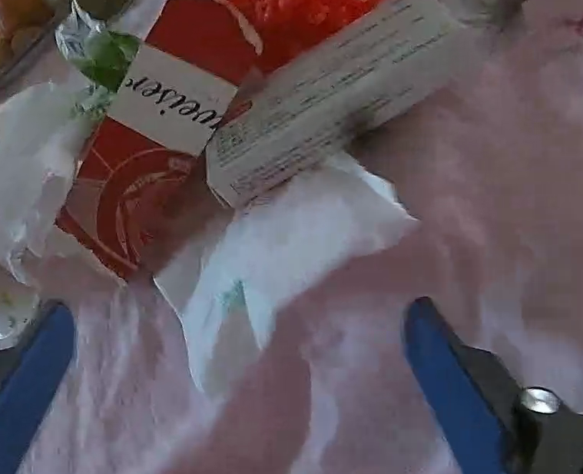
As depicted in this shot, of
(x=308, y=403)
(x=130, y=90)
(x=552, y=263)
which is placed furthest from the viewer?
(x=130, y=90)

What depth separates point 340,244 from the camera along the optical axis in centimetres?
12.3

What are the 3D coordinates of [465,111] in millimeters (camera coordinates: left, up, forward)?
(-61, 41, 151)

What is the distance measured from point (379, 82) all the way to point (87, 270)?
0.16m

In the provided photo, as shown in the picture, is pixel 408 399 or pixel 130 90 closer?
pixel 408 399

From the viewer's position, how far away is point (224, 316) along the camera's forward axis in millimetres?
124

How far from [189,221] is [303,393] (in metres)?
0.08

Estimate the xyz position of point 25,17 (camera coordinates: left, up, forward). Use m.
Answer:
(0.256, 0.209, 0.369)

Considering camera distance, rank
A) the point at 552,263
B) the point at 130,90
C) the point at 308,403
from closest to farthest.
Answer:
the point at 552,263 → the point at 308,403 → the point at 130,90

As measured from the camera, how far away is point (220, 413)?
15.1 centimetres

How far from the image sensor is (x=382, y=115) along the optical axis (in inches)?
5.88

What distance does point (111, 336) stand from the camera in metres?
0.19

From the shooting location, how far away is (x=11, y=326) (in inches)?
8.96

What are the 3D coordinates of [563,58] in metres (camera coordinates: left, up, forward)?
(-0.097, 0.058, 0.137)

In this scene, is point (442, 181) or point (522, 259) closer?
point (522, 259)

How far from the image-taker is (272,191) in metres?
0.16

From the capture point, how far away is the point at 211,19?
0.530 ft

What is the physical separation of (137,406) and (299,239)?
99 mm

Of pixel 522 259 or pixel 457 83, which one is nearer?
pixel 522 259

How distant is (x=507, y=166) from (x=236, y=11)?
0.365ft

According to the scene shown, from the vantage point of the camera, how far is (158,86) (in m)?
0.17

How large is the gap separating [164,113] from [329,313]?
0.09 metres

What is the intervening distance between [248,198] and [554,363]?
11.0cm
